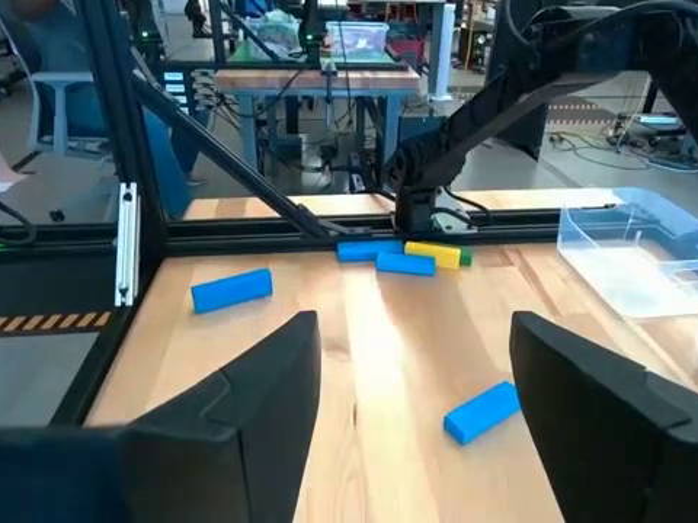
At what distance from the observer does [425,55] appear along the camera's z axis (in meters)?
4.511

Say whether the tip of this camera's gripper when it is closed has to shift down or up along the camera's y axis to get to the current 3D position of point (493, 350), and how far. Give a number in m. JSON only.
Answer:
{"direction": "down", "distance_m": 0.075}

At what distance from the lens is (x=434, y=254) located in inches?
24.49

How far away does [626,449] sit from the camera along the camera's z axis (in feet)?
0.212

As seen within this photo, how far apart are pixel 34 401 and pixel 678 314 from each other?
67.9 cm

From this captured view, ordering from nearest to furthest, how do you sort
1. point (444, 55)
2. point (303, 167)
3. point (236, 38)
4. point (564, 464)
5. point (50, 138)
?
point (564, 464) → point (236, 38) → point (50, 138) → point (303, 167) → point (444, 55)

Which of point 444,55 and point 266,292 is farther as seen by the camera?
point 444,55

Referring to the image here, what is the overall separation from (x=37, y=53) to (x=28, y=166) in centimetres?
135.0

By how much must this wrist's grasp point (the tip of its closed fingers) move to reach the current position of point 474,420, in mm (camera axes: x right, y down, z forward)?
(91, 116, 285)

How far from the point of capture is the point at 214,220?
27.59 inches

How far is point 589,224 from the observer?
0.686 meters

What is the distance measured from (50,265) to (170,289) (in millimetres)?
175

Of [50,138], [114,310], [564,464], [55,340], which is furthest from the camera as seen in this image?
[50,138]

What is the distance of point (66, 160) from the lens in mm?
3180

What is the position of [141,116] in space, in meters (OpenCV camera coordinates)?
(-0.243, -0.170, 0.561)

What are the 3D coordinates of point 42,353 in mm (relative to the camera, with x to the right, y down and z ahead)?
(-304, 92, 480)

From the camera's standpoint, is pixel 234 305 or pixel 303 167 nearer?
pixel 234 305

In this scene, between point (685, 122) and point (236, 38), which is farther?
point (236, 38)

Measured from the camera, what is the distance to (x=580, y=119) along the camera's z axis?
169.92 inches

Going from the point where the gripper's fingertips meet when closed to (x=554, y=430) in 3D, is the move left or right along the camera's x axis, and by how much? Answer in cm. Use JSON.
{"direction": "right", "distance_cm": 2.3}

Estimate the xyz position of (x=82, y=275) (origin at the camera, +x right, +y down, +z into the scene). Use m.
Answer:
(-0.333, 0.017, 0.600)

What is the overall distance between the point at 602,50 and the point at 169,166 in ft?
5.917

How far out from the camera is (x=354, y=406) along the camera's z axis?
425 mm

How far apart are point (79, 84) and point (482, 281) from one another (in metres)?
1.993

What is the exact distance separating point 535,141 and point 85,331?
346.8 centimetres

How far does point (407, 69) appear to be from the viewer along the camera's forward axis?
6.262 ft

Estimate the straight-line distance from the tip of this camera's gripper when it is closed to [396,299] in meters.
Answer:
0.459
